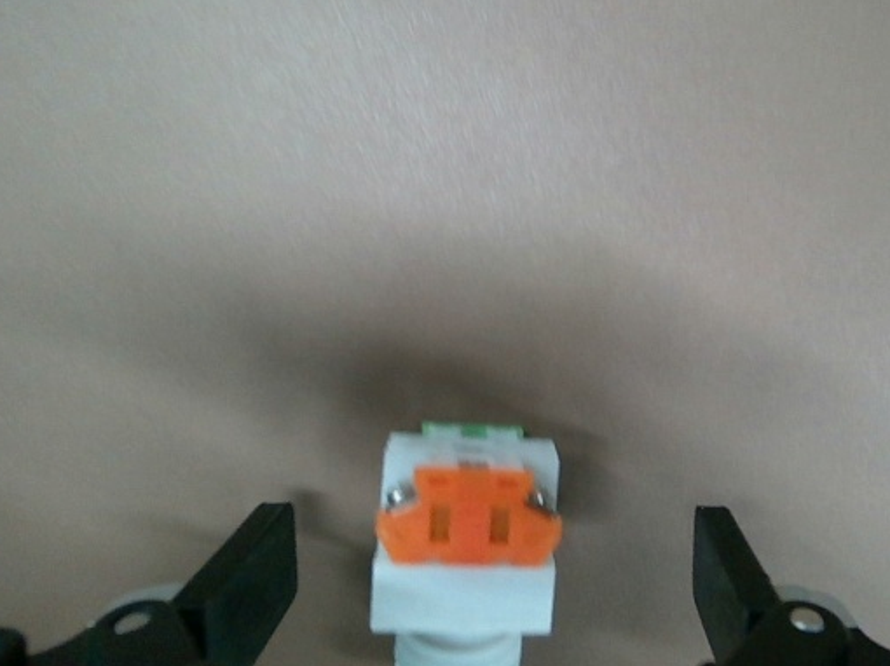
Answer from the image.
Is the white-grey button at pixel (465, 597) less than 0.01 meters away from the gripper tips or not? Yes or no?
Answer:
No.
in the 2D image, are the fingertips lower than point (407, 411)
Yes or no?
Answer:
Yes.
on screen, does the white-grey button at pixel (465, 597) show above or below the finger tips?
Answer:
Below.
